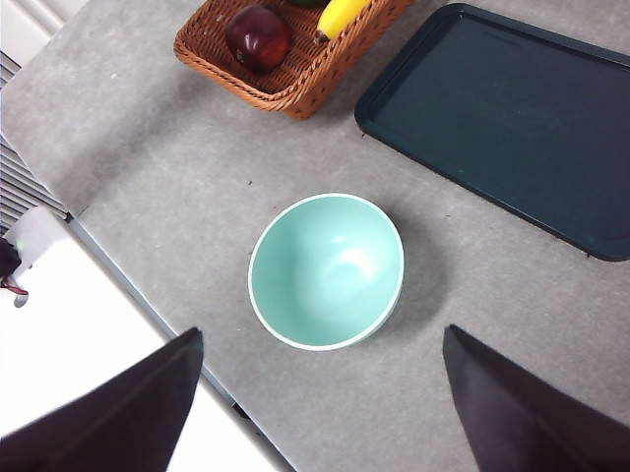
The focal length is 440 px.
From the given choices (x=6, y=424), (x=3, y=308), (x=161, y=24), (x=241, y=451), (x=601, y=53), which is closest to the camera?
(x=241, y=451)

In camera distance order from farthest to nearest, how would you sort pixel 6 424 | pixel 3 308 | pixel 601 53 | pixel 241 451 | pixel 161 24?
1. pixel 161 24
2. pixel 3 308
3. pixel 6 424
4. pixel 601 53
5. pixel 241 451

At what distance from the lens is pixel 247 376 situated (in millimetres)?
368

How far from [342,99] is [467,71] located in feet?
0.397

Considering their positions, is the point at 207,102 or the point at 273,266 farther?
the point at 207,102

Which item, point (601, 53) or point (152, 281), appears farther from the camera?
point (152, 281)

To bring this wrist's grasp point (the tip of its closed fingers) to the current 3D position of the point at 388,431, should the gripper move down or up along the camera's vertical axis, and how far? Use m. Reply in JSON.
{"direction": "down", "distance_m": 0.110}

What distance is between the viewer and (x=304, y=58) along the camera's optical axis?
472 millimetres

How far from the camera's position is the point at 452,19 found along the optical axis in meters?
0.440

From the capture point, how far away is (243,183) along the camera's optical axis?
1.476ft

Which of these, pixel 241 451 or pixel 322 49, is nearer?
pixel 241 451

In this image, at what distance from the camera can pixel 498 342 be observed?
0.316 metres

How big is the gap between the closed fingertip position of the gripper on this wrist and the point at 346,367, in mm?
235

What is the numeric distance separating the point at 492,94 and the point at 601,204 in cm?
13.3

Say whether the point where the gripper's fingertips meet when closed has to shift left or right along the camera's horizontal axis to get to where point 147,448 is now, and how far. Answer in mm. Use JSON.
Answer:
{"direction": "left", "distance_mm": 37}

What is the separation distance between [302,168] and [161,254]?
0.545 ft

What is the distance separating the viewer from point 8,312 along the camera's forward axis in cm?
48.5

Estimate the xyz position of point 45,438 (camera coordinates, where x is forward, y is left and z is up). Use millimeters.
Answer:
(72, 45, -33)

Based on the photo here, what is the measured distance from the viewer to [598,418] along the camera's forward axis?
0.248 ft

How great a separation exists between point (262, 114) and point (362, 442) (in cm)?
33.5

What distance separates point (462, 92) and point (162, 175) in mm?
321

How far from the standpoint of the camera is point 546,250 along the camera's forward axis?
33.0 cm

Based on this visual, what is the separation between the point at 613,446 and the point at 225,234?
0.391 meters

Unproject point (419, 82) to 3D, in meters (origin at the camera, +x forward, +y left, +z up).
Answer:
(0.424, -0.092, 0.146)

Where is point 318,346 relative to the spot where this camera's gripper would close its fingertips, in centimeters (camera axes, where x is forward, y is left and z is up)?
(19.1, 0.4, -5.0)

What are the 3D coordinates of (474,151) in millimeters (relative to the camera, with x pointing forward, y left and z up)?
(377, -129, 70)

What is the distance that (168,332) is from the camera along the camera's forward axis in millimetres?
415
